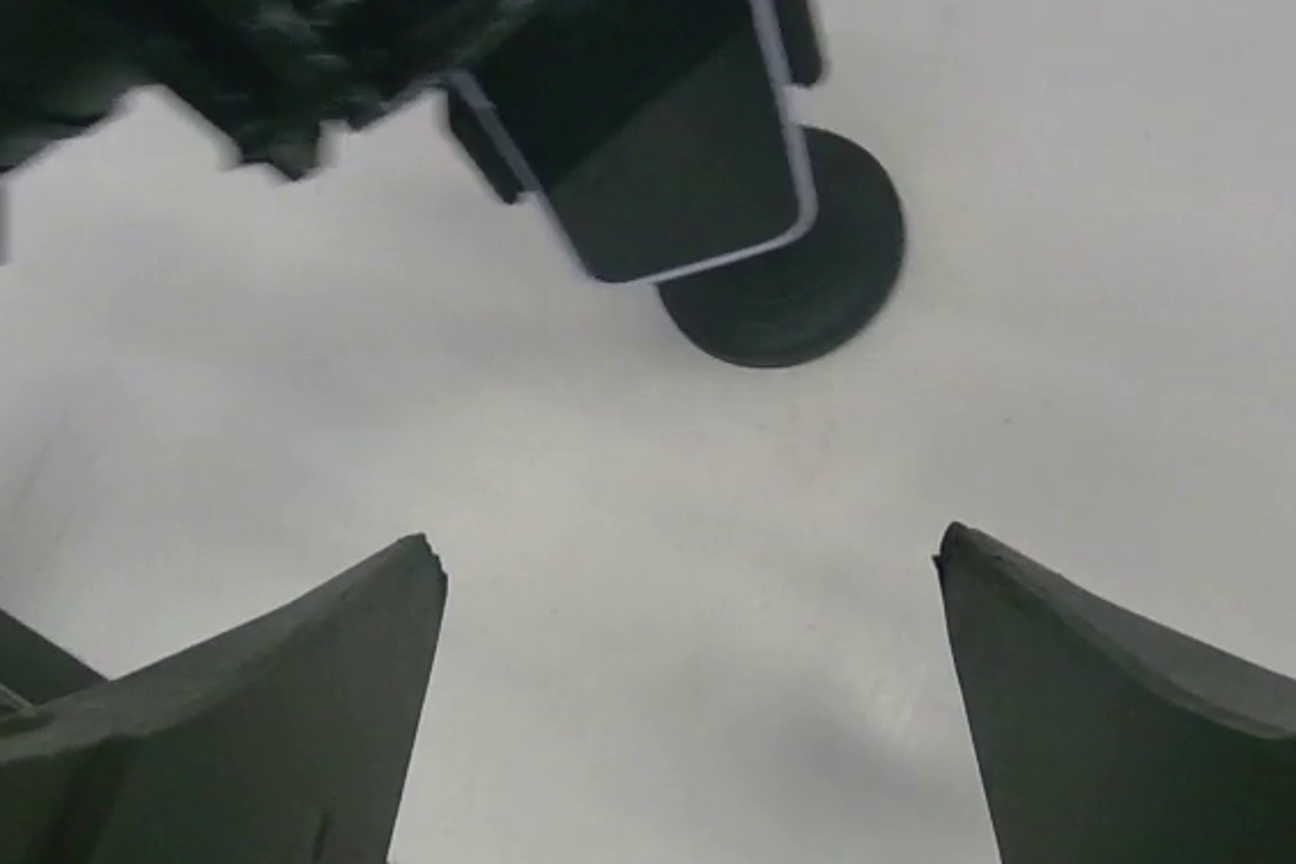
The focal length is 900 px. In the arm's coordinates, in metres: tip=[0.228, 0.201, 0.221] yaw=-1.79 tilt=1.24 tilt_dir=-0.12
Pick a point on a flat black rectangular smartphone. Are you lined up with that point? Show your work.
Flat black rectangular smartphone: at (674, 134)
Spot straight below the gripper: (849, 670)
Offset right in the image ≈ -0.015 m
Offset up in the image ≈ 0.114 m
Image right, in the arm's axes = (cos(yaw), sin(yaw)) = (cos(-1.79), sin(-1.79)) = (-0.217, -0.976)
Image up, in the arm's axes = (-sin(yaw), cos(yaw)) = (0.976, -0.217)
Move = offset right * image right + offset up * image up = -0.015 * (-0.217, -0.976) + 0.114 * (0.976, -0.217) = (0.115, -0.010) m
Target = tip + move = (0.228, 0.201) + (0.115, -0.010) = (0.343, 0.191) m
Distance to move = sqrt(0.115^2 + (-0.010)^2) = 0.115 m
Lined up (within 0.02 m)? 0.115 >= 0.02, so no
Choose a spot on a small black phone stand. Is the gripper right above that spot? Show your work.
Small black phone stand: at (800, 276)
Spot straight below the gripper: (849, 670)
Offset right in the image ≈ -0.009 m
Offset up in the image ≈ 0.158 m
Image right, in the arm's axes = (cos(yaw), sin(yaw)) = (cos(-1.79), sin(-1.79)) = (-0.217, -0.976)
Image up, in the arm's axes = (-sin(yaw), cos(yaw)) = (0.976, -0.217)
Move = offset right * image right + offset up * image up = -0.009 * (-0.217, -0.976) + 0.158 * (0.976, -0.217) = (0.156, -0.026) m
Target = tip + move = (0.228, 0.201) + (0.156, -0.026) = (0.384, 0.175) m
Distance to move = sqrt(0.156^2 + (-0.026)^2) = 0.158 m
Lined up (within 0.02 m)? 0.158 >= 0.02, so no
